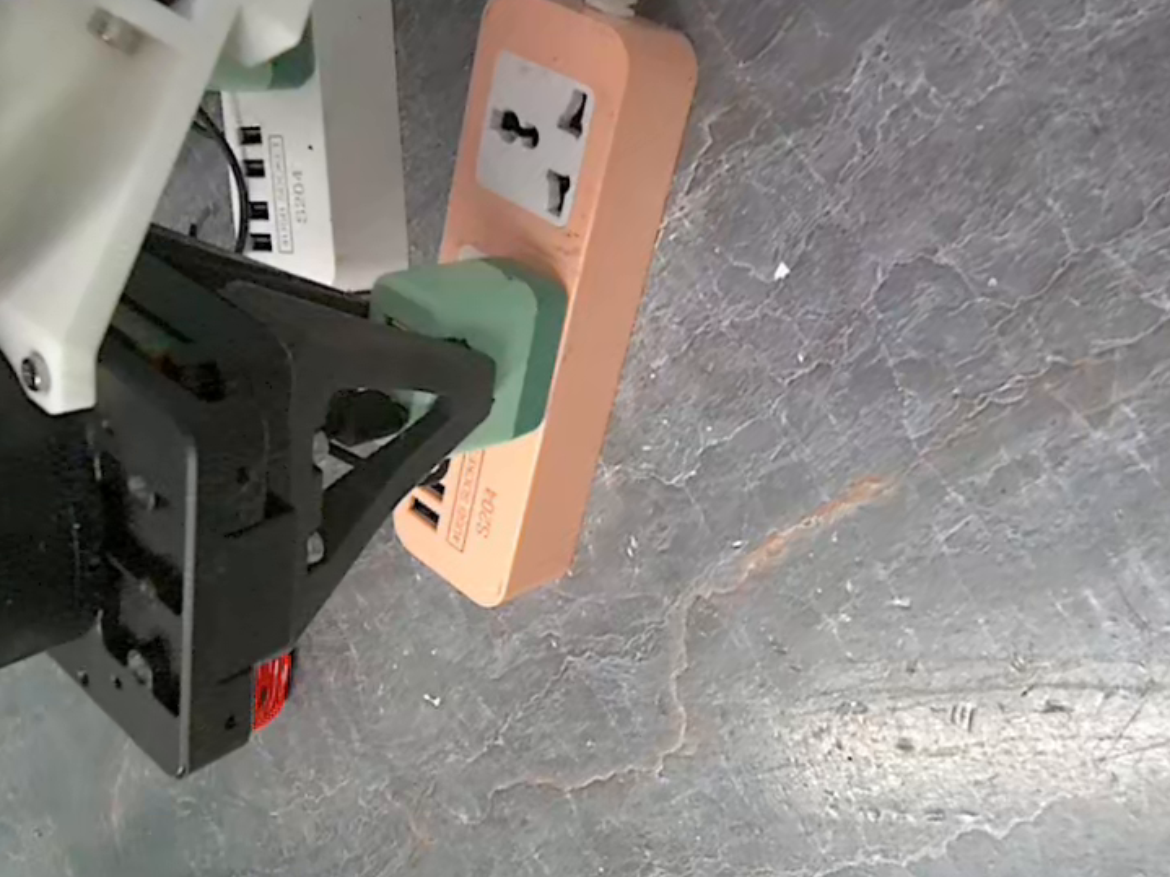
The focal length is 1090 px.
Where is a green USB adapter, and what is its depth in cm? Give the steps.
Pixel: (500, 344)
Opposite edges: (444, 264), (543, 419)
Span in pixels = sqrt((543 - 444)**2 + (419 - 264)**2) = 184 px
True span ~ 4.8 cm
Distance = focal length * true span / span in pixels = 1090 * 4.8 / 184 = 28.4 cm
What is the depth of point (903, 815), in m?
0.292
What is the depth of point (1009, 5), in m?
0.237
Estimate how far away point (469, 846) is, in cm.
40.4
